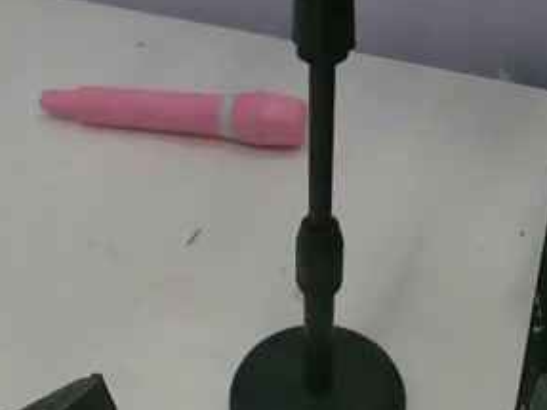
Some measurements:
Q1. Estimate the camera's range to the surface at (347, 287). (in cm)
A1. 53.7

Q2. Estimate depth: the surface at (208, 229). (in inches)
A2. 23.2

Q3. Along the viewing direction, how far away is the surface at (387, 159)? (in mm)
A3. 653

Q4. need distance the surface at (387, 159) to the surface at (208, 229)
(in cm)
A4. 17.3

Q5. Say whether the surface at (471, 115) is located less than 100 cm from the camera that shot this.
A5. yes

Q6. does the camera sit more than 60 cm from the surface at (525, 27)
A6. yes

